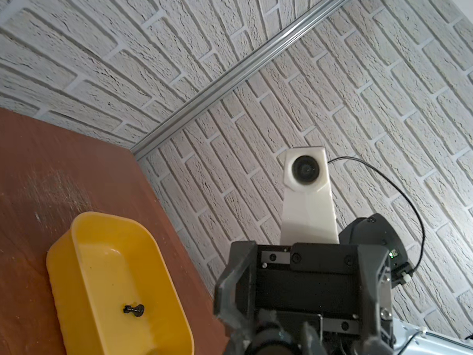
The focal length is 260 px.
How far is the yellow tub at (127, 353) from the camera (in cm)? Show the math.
Physical size: about 16.8 cm
Opposite edges: (59, 321), (175, 292)
Size in the image = sqrt((175 - 59)^2 + (321 - 292)^2) = 120 px
Depth = focal length * physical size / size in the image = 260 * 16.8 / 120 = 36.4 cm
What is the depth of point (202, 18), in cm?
55.5
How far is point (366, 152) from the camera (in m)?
0.708
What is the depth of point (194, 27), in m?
0.562
